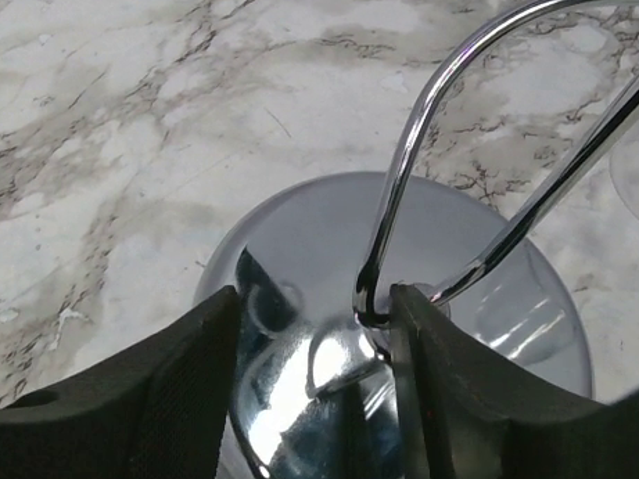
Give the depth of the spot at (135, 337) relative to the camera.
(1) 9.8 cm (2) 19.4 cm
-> 2
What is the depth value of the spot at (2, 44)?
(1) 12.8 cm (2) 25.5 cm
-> 2
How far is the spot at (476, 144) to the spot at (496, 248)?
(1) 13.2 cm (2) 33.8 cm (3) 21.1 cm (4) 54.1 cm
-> 1
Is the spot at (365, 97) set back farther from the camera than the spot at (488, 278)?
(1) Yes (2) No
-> 1
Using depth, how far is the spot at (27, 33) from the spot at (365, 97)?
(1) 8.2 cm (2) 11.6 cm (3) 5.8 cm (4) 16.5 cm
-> 4
